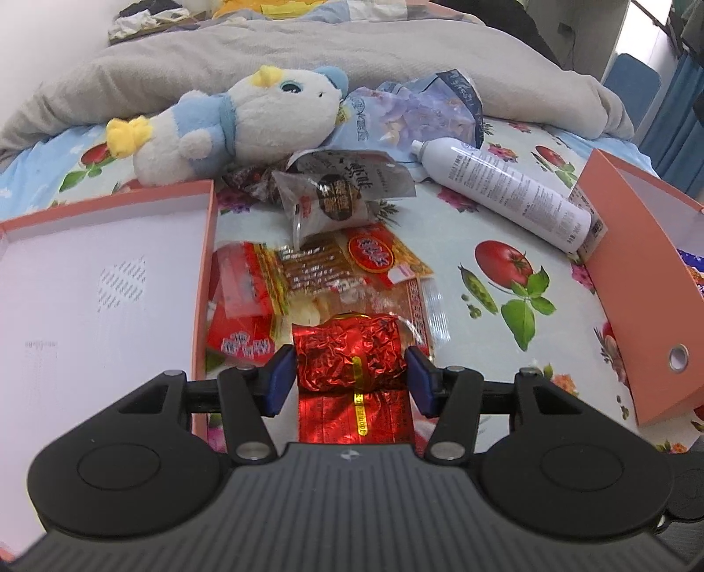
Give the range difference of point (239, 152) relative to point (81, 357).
0.100 m

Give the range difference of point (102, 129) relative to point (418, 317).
0.174 m

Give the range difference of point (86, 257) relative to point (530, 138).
-0.285 m

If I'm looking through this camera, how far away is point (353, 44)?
0.526 m

